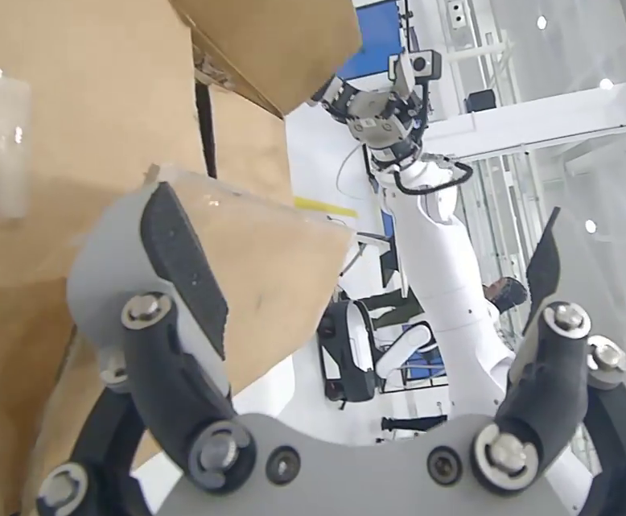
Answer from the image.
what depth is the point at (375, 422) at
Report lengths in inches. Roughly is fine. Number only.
167
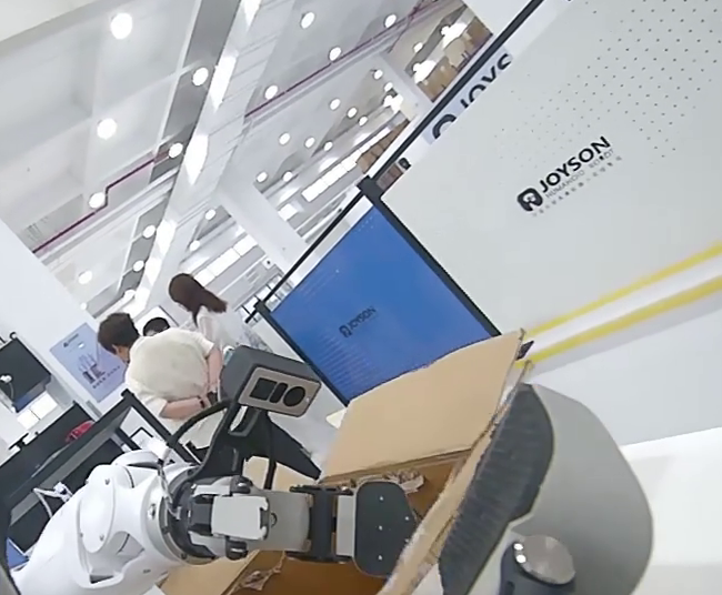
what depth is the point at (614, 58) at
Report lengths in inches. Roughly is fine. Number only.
79
